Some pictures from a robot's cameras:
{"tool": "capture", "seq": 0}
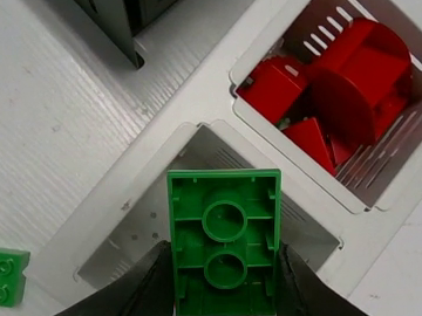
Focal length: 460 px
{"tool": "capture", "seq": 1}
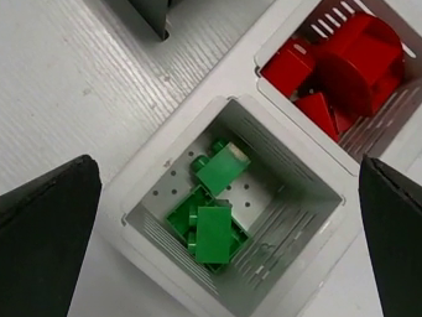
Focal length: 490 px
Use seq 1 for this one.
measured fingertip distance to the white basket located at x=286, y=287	10.3cm
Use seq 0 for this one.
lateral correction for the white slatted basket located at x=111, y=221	left
